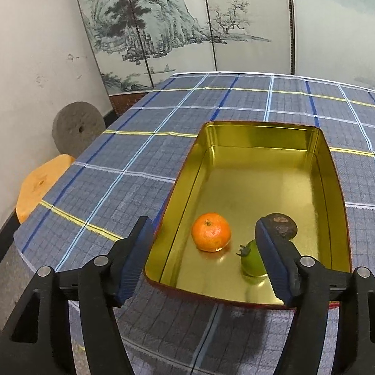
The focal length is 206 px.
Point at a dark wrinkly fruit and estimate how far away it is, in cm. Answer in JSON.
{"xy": [282, 224], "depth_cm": 18.7}
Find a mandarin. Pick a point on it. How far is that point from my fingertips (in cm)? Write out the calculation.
Where the fingertips would meet: at (202, 220), depth ~ 13.1 cm
Mandarin: at (211, 232), depth ~ 19.1 cm
Forward = object depth - fingertip depth = 19.1 - 13.1 = 6.0 cm
Right of the fingertips ~ 0.8 cm
Down from the fingertips ~ 2.9 cm
Total distance = sqrt(forward**2 + right**2 + down**2) = sqrt(6.0**2 + 0.8**2 + 2.9**2) = 6.7 cm
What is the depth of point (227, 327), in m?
0.143
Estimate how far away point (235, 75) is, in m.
0.581
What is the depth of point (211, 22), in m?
0.937
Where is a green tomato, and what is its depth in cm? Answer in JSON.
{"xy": [252, 259], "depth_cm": 16.5}
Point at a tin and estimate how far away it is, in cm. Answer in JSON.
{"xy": [337, 187], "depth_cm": 18.3}
